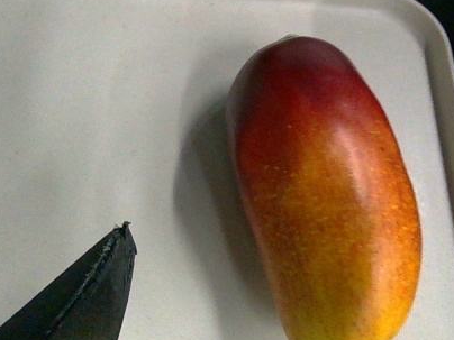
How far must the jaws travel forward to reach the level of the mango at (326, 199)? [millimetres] 29 millimetres
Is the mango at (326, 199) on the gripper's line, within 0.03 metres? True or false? True
